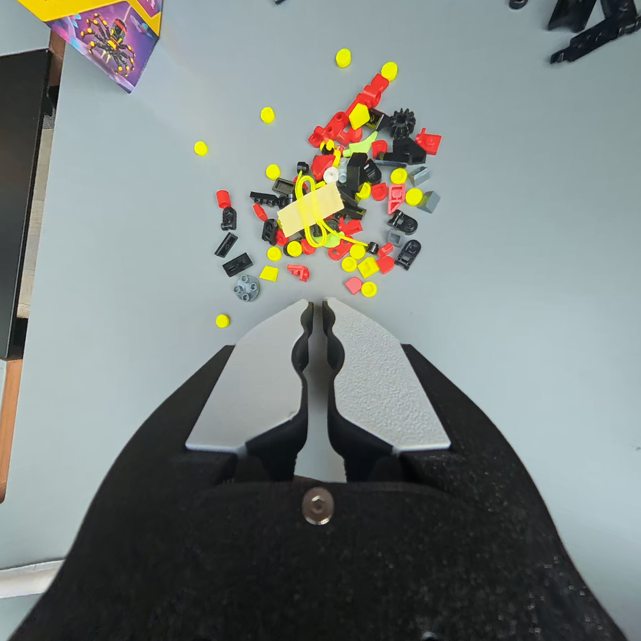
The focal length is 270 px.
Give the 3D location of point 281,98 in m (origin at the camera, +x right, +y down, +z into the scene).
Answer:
(-0.023, -0.131, 0.160)

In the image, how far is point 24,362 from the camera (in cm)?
21.7

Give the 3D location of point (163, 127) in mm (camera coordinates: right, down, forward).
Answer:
(-107, -131, 183)

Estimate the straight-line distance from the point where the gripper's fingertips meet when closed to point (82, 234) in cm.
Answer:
19.5

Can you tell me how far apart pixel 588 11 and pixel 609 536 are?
0.730 ft

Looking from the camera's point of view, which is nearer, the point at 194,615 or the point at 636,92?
the point at 194,615

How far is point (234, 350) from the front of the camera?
0.300 feet

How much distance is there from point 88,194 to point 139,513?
24.2cm

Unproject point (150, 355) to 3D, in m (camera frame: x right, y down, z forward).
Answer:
(-0.115, 0.024, 0.183)

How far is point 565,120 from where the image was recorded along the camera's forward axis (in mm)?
120

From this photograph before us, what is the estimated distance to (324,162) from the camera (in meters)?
0.14

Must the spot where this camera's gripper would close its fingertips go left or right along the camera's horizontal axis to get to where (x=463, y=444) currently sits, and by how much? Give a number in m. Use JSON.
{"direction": "right", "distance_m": 0.034}

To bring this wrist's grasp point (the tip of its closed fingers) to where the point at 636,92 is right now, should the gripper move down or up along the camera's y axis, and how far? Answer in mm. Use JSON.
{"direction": "up", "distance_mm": 86}

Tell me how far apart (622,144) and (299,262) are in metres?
0.15

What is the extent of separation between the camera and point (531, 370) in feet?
0.40

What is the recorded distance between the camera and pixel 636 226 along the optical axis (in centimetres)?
11.3

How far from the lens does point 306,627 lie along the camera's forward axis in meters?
0.04

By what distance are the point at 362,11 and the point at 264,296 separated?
0.540ft

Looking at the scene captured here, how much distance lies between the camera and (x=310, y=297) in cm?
15.2

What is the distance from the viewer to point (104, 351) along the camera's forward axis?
7.63 inches

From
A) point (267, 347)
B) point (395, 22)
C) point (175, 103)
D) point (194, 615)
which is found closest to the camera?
point (194, 615)

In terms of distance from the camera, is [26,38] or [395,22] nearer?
[395,22]

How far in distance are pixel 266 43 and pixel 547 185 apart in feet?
0.58

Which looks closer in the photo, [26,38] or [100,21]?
[100,21]

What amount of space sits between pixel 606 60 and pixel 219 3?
0.710ft

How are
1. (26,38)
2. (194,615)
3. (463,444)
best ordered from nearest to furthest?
(194,615)
(463,444)
(26,38)

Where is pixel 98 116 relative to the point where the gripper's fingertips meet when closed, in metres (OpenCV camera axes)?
(-0.165, -0.142, 0.057)
